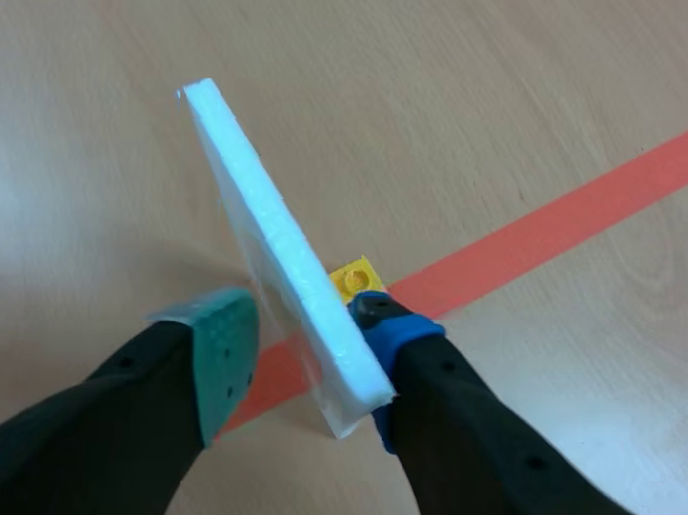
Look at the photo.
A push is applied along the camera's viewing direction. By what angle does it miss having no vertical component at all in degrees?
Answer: 71
